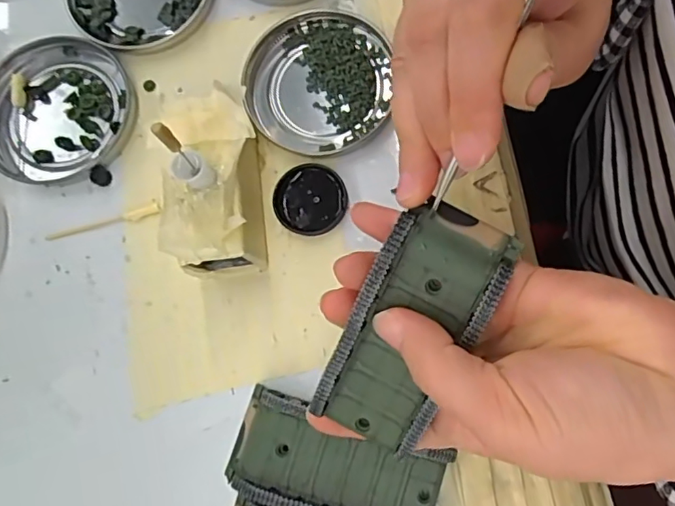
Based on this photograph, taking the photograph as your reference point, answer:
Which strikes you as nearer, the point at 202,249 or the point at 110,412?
the point at 202,249

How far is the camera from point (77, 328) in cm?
30.0

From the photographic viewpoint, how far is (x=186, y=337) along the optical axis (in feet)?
0.941

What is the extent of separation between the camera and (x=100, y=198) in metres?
0.310

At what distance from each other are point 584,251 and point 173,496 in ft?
0.991

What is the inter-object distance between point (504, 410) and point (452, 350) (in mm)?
26

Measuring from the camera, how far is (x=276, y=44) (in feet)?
0.998

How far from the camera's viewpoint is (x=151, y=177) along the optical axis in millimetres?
307

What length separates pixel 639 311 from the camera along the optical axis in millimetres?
156

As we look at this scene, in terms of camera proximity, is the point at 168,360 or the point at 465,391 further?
the point at 168,360

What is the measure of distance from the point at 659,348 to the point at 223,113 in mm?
209

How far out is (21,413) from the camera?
0.980 feet

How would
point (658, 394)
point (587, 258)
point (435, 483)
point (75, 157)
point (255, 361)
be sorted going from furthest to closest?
point (587, 258), point (75, 157), point (255, 361), point (435, 483), point (658, 394)

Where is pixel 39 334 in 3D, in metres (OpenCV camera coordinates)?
(-0.142, 0.040, 0.303)

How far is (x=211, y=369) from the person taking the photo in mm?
282

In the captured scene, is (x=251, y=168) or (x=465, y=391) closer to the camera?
(x=465, y=391)

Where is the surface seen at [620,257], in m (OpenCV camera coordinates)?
(0.172, 0.003, 0.306)

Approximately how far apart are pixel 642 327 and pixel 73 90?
30.6cm

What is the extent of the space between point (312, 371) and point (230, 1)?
8.05 inches

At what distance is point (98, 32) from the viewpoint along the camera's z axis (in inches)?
12.79

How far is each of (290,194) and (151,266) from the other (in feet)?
0.255

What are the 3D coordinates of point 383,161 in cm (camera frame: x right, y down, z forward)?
(2.5, -4.7, 28.2)

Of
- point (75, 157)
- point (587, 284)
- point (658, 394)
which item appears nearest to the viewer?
point (658, 394)
